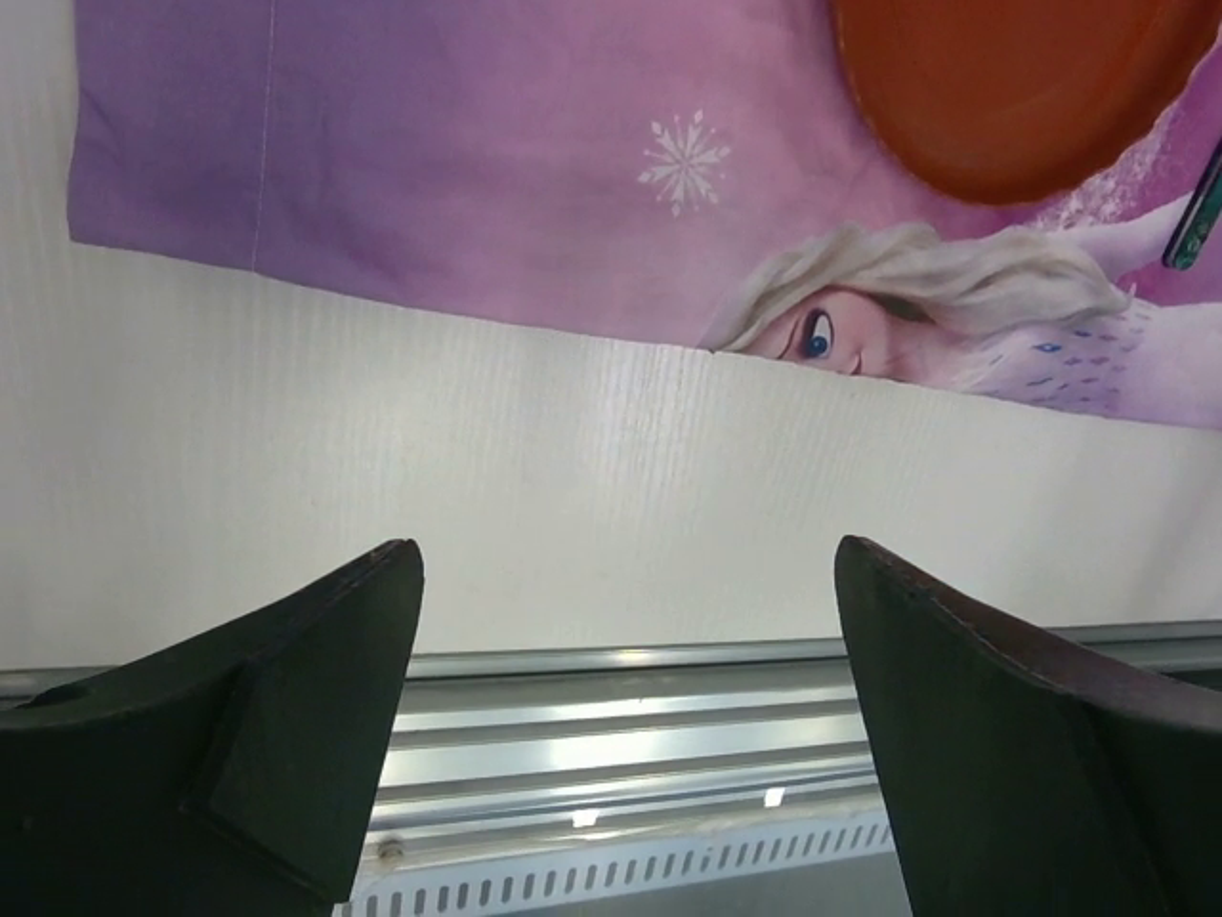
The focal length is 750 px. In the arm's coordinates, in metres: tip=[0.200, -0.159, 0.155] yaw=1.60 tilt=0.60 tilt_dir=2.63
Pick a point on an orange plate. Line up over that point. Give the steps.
Orange plate: pixel (1003, 100)
Where the gripper would land: (502, 383)
Error right in the picture ~ 0.198 m
Error up in the picture ~ 0.097 m
Picture right, in the arm's axes = (cos(yaw), sin(yaw)) = (cos(1.60), sin(1.60)) = (-0.029, 1.000)
Picture up, in the arm's axes = (-sin(yaw), cos(yaw)) = (-1.000, -0.029)
Move = error right * picture right + error up * picture up = 0.198 * (-0.029, 1.000) + 0.097 * (-1.000, -0.029) = (-0.103, 0.195) m
Goal = tip + move = (0.200, -0.159) + (-0.103, 0.195) = (0.097, 0.036) m
Distance to move = sqrt((-0.103)**2 + 0.195**2) = 0.221 m
Lined up before moving (within 0.02 m)? 0.221 >= 0.02, so no
